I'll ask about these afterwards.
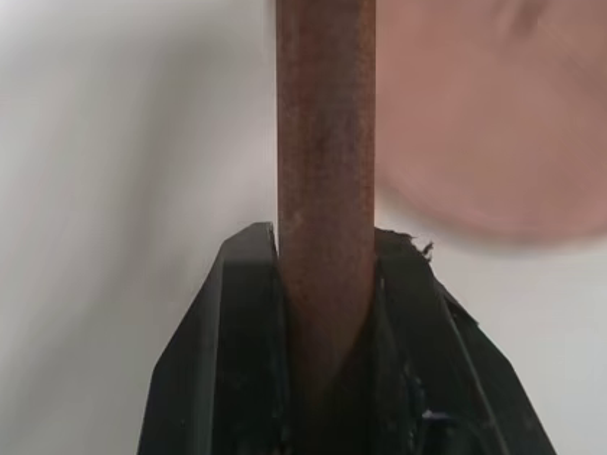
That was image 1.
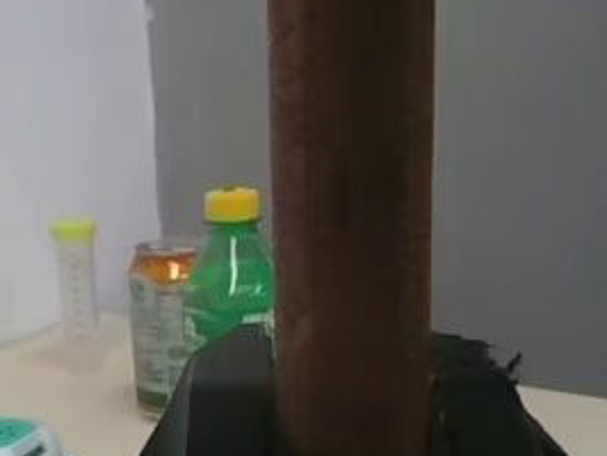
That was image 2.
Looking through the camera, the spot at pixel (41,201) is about 79.5 centimetres away.
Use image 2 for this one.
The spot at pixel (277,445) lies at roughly 6.9 centimetres from the camera.
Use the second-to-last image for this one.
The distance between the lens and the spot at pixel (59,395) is 14.6 centimetres.
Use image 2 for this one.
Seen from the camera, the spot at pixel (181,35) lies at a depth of 87.6 centimetres.
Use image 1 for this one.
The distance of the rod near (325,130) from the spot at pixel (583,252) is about 14.2 centimetres.
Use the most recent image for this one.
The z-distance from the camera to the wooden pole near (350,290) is 6.7 centimetres.
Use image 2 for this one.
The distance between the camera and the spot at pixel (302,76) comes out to 6.8 centimetres.
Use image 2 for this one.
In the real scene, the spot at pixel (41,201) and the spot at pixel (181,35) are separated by 21.6 centimetres, point to point.
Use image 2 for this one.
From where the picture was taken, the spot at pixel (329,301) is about 6.7 centimetres away.
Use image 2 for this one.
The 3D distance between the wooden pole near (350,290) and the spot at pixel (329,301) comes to 0.2 centimetres.
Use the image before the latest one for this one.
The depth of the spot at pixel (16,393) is 14.4 centimetres.
